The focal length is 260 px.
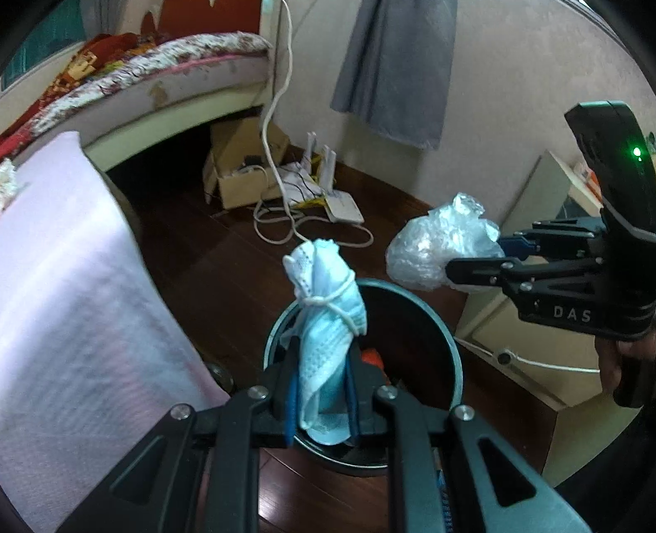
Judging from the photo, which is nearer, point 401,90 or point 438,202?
point 401,90

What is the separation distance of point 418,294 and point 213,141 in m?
0.86

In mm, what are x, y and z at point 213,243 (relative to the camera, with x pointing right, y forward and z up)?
(-324, 673, 69)

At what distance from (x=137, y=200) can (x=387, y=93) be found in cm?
92.5

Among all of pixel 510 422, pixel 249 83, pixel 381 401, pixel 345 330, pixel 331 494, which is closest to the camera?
pixel 381 401

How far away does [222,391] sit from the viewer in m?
0.30

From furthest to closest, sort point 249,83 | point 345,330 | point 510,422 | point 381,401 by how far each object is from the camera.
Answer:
point 249,83 → point 510,422 → point 345,330 → point 381,401

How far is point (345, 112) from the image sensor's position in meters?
0.58

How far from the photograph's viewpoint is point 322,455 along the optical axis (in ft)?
0.63

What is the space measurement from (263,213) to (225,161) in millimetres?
306

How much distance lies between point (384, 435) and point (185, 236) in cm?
77.0

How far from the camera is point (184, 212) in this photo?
74.4 cm

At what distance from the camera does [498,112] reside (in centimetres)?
46.7

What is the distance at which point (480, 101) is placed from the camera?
18.81 inches

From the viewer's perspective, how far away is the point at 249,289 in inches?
23.36

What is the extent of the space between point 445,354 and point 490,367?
1.267 ft

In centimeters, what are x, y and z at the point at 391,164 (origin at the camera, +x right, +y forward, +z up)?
(21.0, 78.0, 33.7)

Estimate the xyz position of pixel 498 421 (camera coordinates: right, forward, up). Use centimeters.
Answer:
(42.3, 43.3, -37.1)

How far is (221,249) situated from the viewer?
663 millimetres

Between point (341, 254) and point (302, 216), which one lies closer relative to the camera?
point (341, 254)

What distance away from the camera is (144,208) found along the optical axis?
73.8 cm

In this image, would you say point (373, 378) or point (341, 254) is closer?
point (373, 378)

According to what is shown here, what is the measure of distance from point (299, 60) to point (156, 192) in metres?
0.73
